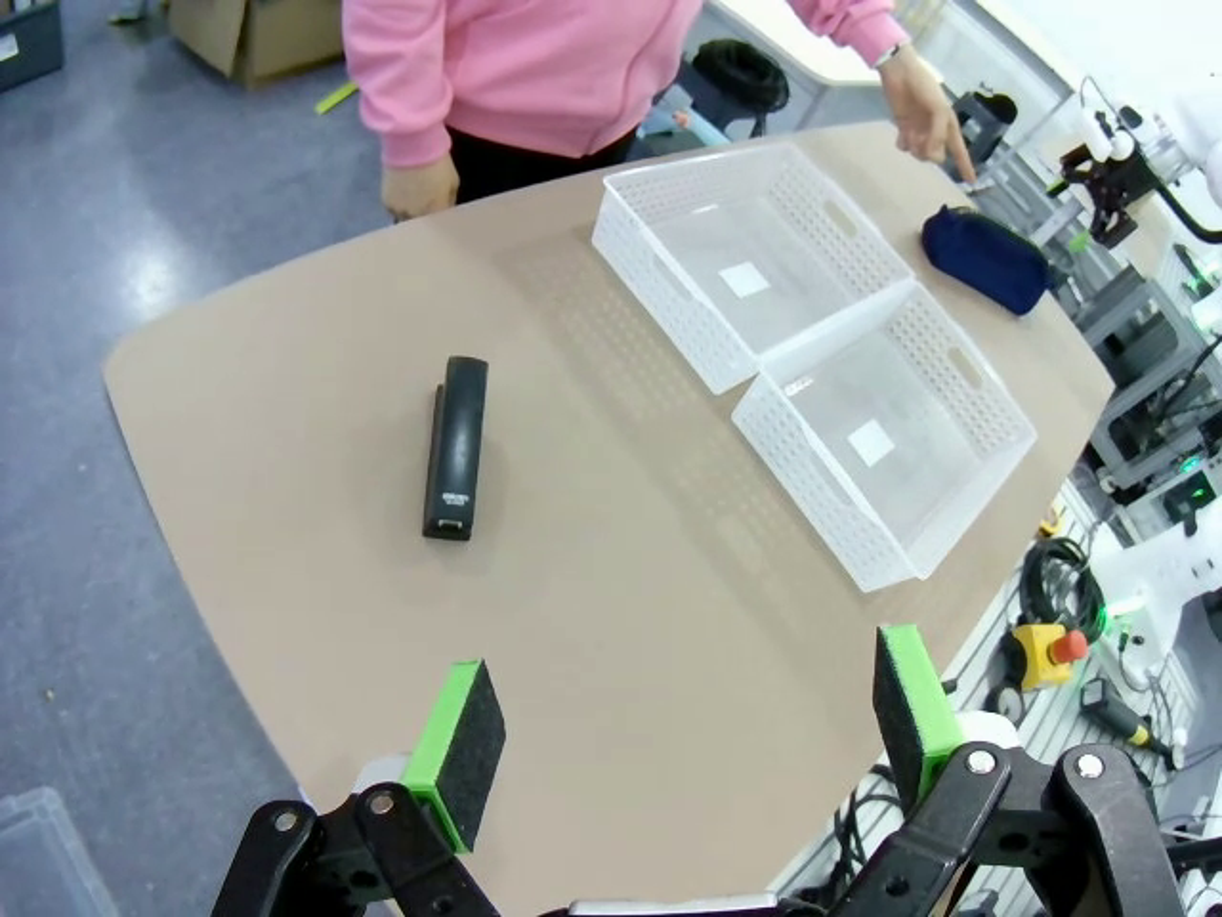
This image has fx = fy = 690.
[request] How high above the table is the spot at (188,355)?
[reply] around 0.0 inches
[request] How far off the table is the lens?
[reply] around 17.3 inches
